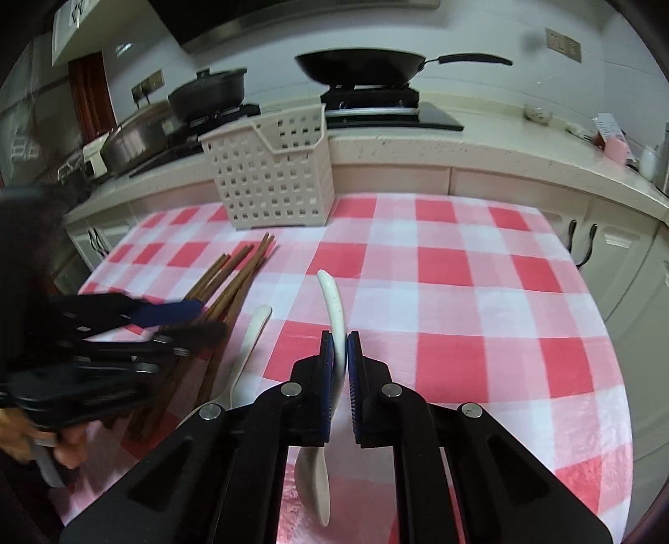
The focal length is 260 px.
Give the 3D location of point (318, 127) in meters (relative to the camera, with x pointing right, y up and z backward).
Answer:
(-0.023, 0.199, -0.303)

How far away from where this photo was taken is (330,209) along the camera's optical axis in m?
0.343

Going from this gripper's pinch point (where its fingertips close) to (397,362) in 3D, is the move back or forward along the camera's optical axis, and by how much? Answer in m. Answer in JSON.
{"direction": "forward", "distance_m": 0.050}

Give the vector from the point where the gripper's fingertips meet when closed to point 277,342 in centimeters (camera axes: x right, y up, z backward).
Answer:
(-5.0, -1.8, -7.6)

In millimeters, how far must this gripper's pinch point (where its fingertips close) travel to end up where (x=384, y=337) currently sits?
77

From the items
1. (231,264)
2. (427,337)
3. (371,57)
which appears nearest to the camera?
(427,337)

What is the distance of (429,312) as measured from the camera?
208mm

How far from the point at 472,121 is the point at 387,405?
567mm

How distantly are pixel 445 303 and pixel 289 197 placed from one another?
0.705ft

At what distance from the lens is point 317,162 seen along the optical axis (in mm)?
272

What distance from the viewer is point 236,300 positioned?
0.790ft

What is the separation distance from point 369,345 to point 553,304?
0.630ft

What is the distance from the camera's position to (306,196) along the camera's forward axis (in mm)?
299

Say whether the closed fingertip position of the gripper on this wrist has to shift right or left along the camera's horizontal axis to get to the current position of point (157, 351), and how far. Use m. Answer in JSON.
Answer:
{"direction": "left", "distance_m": 0.092}

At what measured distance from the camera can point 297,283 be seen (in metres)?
0.255

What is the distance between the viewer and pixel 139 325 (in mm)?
141

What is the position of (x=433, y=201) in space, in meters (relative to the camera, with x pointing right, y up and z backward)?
(0.142, 0.110, -0.349)

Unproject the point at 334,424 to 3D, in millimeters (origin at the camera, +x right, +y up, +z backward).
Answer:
(-1, -97, -150)

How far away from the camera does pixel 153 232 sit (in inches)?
16.57

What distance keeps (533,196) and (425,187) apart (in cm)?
19.0

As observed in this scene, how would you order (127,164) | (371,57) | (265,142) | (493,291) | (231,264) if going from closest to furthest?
(493,291)
(265,142)
(231,264)
(371,57)
(127,164)

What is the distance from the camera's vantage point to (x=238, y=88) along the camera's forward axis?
1.765 ft

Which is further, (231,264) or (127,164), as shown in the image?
(127,164)

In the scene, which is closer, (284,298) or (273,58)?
(284,298)

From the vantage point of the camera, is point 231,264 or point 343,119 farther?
point 343,119

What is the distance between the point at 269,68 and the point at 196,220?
0.715m

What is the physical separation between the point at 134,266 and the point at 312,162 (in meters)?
0.339
